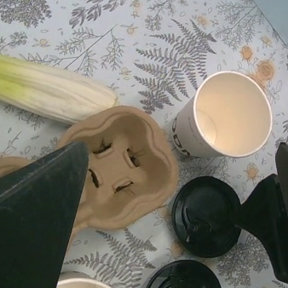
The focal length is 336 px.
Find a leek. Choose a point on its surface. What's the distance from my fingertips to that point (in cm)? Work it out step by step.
Where the fingertips would meet: at (181, 150), depth ≈ 14.9 cm
Leek: at (4, 78), depth ≈ 33.4 cm
Forward = object depth - fingertip depth = 33.4 - 14.9 = 18.5 cm
Right of the fingertips ≈ -18.0 cm
Down from the fingertips ≈ -5.1 cm
Total distance = √(forward² + right² + down²) = √(18.5² + (-18.0)² + (-5.1)²) = 26.3 cm
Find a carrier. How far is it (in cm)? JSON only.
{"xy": [119, 167], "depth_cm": 35.3}
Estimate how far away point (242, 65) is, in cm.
48.5
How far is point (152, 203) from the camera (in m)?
0.313
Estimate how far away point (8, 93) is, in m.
0.333
